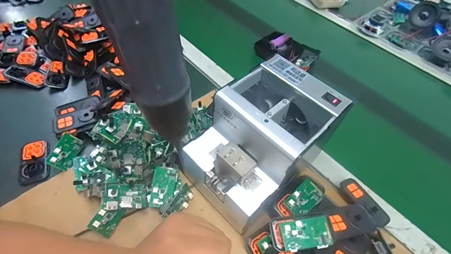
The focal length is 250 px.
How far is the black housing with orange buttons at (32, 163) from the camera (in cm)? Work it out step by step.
Endpoints: (34, 141), (34, 183)
True span ≈ 6.5 cm
Span in pixels = 183 - 141 = 42 px
Depth = focal length * true span / span in pixels = 250 * 6.5 / 42 = 38.7 cm
